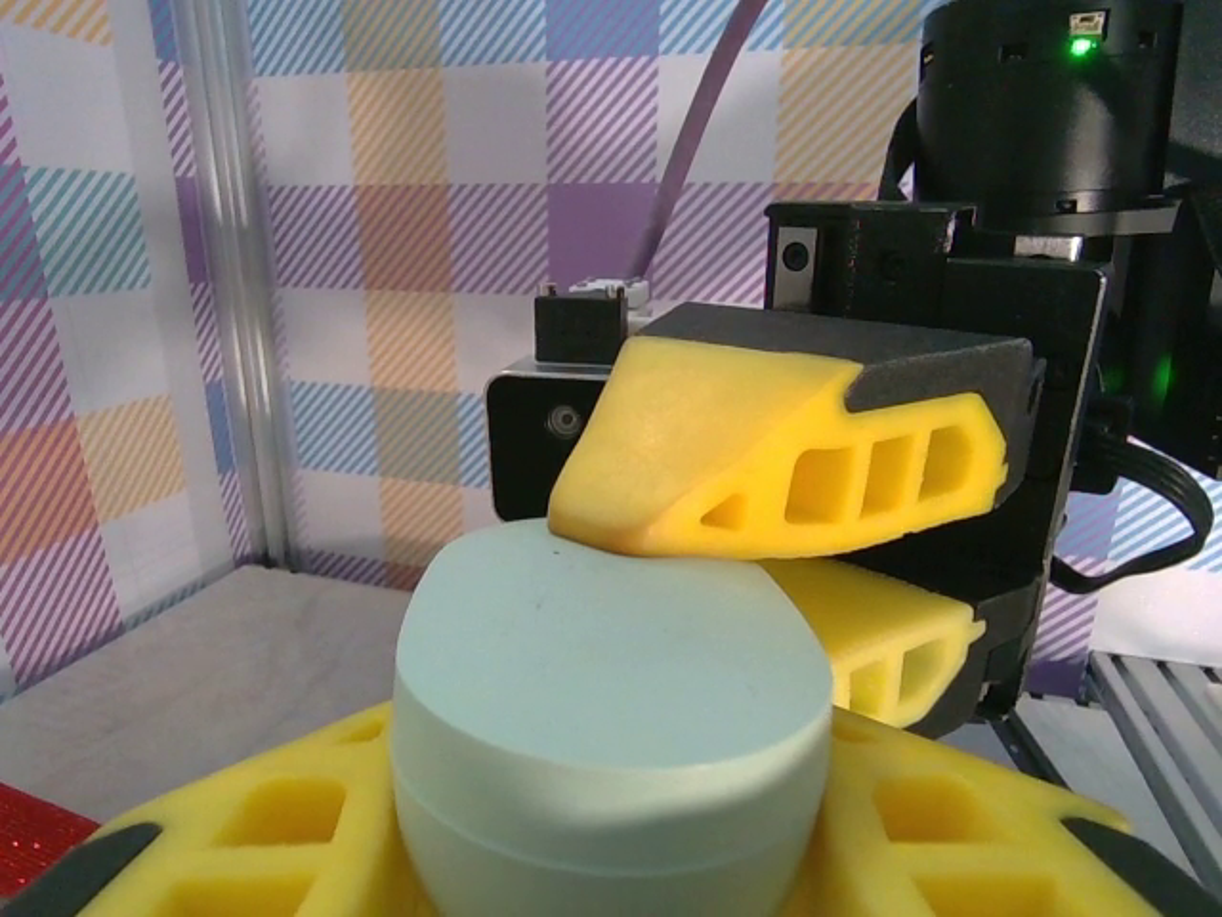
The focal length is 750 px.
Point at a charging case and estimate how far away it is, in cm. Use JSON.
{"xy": [613, 726], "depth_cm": 5.9}
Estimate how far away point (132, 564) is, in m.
0.617
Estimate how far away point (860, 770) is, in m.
0.069
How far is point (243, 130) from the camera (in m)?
0.643
